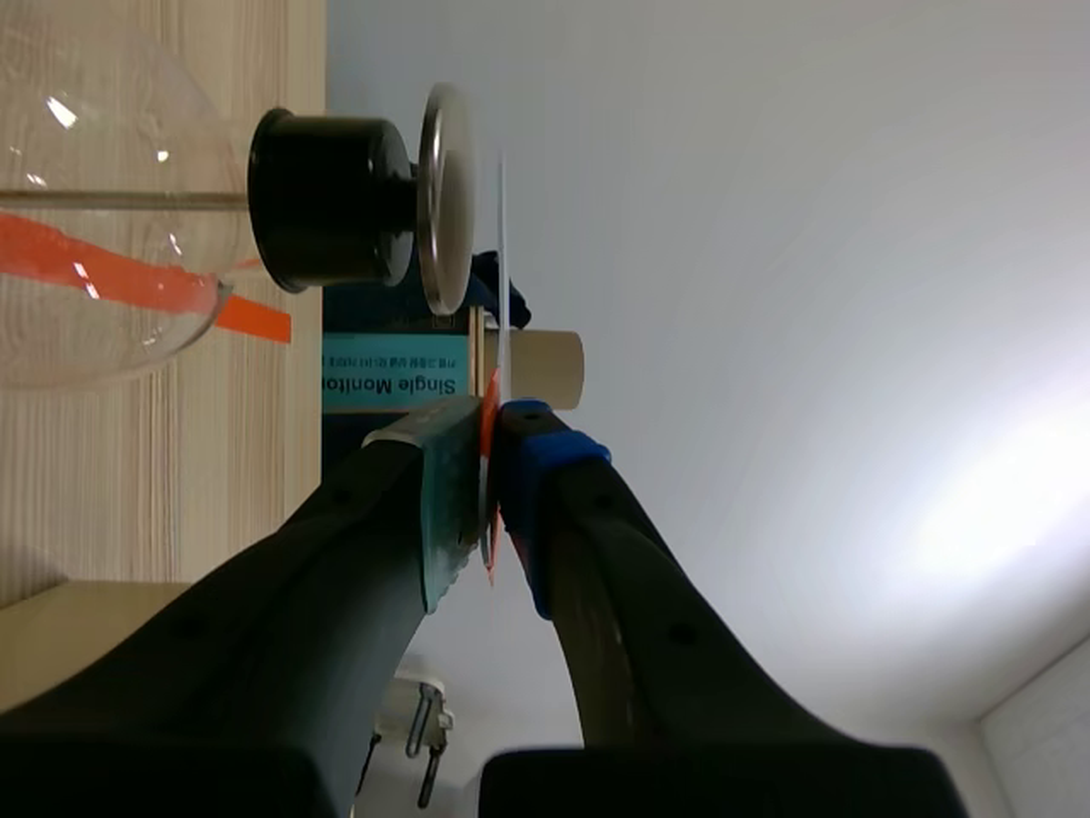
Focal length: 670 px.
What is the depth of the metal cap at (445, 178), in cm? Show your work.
True size ≈ 4.7 cm
Edges: (445, 84), (445, 316)
Apparent size = 316 - 84 = 232 px
Depth = focal length * true size / apparent size = 670 * 4.7 / 232 = 13.6 cm
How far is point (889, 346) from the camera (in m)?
1.143
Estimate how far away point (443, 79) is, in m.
0.840
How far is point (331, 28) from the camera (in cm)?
79.2
